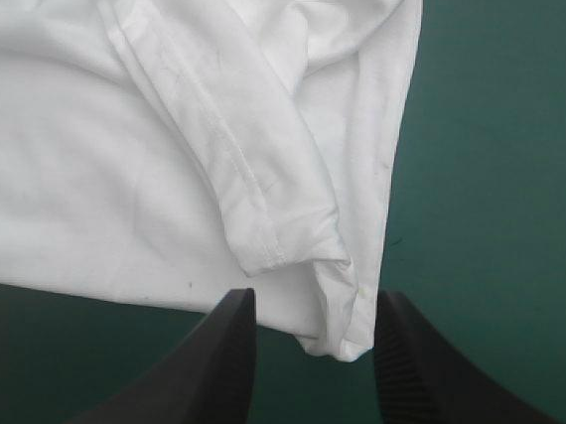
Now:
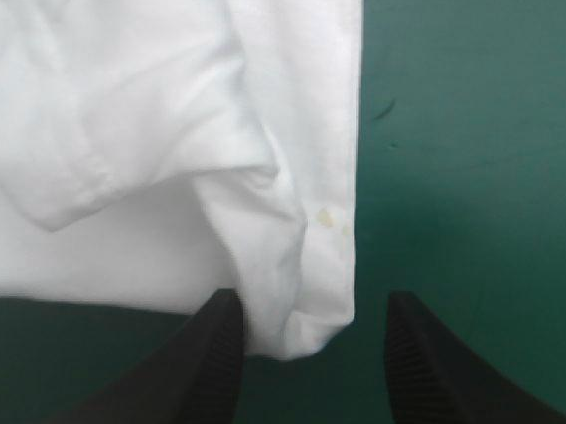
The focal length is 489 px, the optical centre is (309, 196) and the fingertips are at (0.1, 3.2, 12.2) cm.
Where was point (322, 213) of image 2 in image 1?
[361, 290]
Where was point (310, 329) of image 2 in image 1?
[350, 348]
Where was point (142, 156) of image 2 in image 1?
[298, 250]
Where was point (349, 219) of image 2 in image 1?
[375, 292]
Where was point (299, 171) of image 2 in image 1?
[354, 264]
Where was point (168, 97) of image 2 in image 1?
[311, 229]
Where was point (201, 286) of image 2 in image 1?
[299, 318]
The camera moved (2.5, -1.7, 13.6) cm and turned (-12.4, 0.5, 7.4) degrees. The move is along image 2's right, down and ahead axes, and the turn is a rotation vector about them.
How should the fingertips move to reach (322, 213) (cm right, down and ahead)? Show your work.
Match in image 1: (361, 290)
Lens distortion: small
Corrected for the turn = (361, 290) rotated by (12.4, -0.5, -7.4) degrees = (361, 176)
Disparity in x = 361 - 322 = 39 px
Pixels from centre = 361 - 309 = 52 px
Depth = (focal length * move right - pixels from centre * move ahead) / disparity = (489 * 2.5 - 52 * 13.6) / 39 = (1222.5 - 707.2) / 39 = 515.3 / 39 = 13.2 cm
Right of the camera = (x - centre x) * depth / focal length = (322 - 309) * 13.2 / 489 = 0.4 cm
Down from the camera = (y - centre y) * depth / focal length = (213 - 196) * 13.2 / 489 = 0.5 cm
Offset = (right, down, depth) - fingertips = (0.4, 0.5, 13.2) - (0.1, 3.2, 12.2) = (0.3, -2.7, 1.0) cm
Would the fingertips close on that exact spot? no
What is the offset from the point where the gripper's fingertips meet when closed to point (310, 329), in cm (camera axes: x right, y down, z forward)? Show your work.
Match in image 1: (350, 348)
Lens distortion: small
Corrected for the turn = (350, 348) rotated by (12.4, -0.5, -7.4) degrees = (356, 232)
Disparity in y = 232 - 329 = -97 px
Pixels from centre = 232 - 196 = 36 px
Depth = (focal length * move down - pixels from centre * move ahead) / disparity = (489 * (-1.7) - 36 * 13.6) / (-97) = (-831.3 - 489.6) / (-97) = -1320.9 / (-97) = 13.6 cm
Right of the camera = (x - centre x) * depth / focal length = (310 - 309) * 13.6 / 489 = 0.0 cm
Down from the camera = (y - centre y) * depth / focal length = (329 - 196) * 13.6 / 489 = 3.7 cm
Offset = (right, down, depth) - fingertips = (0.0, 3.7, 13.6) - (0.1, 3.2, 12.2) = (-0.1, 0.5, 1.4) cm
Would the fingertips close on that exact spot? maybe
